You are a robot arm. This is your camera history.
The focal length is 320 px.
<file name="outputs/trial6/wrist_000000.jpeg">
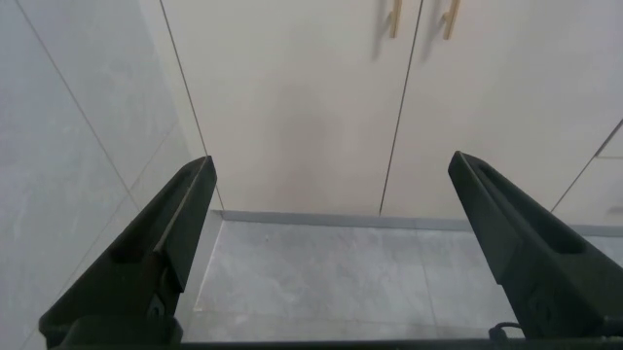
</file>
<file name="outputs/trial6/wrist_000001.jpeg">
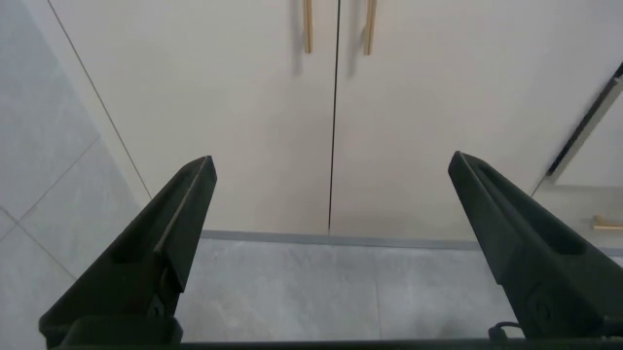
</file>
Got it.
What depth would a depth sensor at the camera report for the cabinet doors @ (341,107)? 20.3 inches
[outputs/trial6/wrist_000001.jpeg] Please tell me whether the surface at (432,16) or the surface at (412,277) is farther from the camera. the surface at (412,277)
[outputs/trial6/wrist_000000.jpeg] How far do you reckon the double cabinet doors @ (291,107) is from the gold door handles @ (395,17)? 9.3 inches
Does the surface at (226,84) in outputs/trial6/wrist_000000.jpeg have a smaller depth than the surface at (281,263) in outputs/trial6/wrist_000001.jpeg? yes
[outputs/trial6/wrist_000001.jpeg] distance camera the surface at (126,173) 25.8 inches
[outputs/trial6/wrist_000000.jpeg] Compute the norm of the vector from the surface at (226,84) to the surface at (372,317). 23.2 inches
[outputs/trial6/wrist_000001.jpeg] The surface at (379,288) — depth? 30.3 inches
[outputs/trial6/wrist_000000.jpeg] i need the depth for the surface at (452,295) 29.9 inches
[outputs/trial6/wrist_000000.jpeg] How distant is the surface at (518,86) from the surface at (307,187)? 18.0 inches
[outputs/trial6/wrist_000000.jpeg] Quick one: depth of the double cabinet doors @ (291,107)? 23.8 inches
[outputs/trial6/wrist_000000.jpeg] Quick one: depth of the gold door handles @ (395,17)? 18.2 inches
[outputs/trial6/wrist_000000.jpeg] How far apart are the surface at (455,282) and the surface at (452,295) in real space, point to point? 1.5 inches
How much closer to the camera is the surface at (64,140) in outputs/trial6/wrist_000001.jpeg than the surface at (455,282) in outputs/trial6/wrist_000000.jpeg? 10.5 inches
